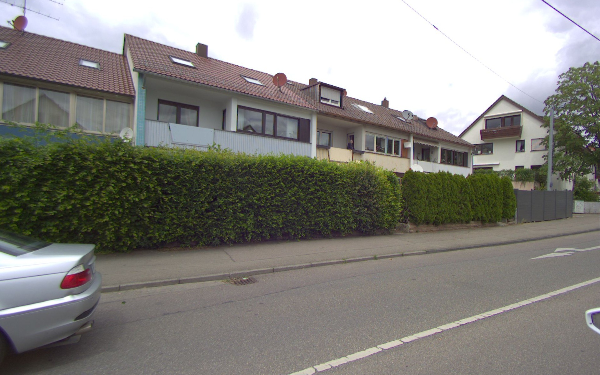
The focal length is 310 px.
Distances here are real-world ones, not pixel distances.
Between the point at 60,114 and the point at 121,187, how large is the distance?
795 cm

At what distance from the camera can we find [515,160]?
3355 cm

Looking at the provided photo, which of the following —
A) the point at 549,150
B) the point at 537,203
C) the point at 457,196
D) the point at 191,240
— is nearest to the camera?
the point at 191,240

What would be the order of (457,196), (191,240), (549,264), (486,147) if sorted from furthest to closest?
1. (486,147)
2. (457,196)
3. (191,240)
4. (549,264)

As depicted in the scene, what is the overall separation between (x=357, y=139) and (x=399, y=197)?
886 centimetres

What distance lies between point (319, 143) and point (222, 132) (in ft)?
19.0

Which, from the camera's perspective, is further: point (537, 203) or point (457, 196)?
point (537, 203)

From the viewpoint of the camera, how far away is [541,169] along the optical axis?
28838 millimetres

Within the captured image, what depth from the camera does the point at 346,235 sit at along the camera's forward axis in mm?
10729

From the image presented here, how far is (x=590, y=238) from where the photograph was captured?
1156cm

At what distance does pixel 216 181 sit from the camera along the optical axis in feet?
29.5

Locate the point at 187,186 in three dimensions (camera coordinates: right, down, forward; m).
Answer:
(-3.22, -0.08, 8.62)

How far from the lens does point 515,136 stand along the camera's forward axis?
110 ft

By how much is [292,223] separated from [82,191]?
19.1 ft

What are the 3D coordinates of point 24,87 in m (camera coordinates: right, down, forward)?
(-10.96, -3.88, 12.14)

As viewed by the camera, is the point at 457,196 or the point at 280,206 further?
the point at 457,196

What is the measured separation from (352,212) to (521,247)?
530 cm

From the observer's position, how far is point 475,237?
11134mm

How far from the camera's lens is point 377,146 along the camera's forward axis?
81.5 feet

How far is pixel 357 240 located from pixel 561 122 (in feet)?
94.3

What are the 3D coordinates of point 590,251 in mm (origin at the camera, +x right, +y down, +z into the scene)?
(8270, 1695, 8833)

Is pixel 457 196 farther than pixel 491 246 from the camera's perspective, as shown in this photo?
Yes

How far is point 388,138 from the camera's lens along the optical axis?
24.3 metres
